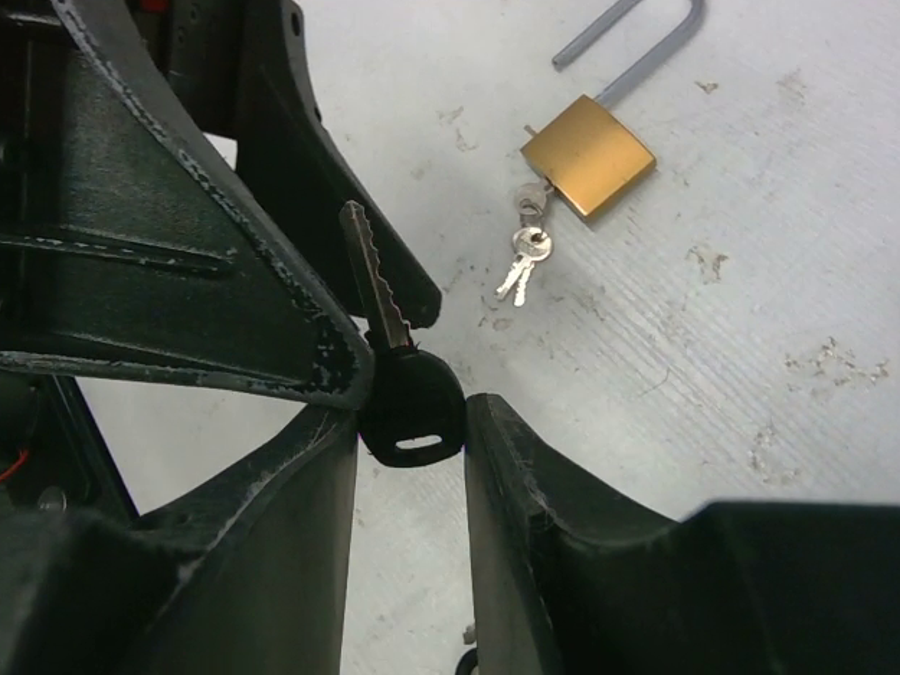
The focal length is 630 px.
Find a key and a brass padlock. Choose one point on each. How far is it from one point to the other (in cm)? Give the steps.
Key: at (532, 239), depth ≈ 33.7 cm
Brass padlock: at (582, 153), depth ≈ 32.3 cm
Offset across the image ≈ 4.9 cm
Depth offset = 33.7 - 32.3 = 1.4 cm
Straight-line distance = √(offset across the image² + depth offset²) = √(4.9² + 1.4²) = 5.1 cm
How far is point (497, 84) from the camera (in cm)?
37.1
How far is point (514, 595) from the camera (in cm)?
8.8
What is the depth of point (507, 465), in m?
0.097
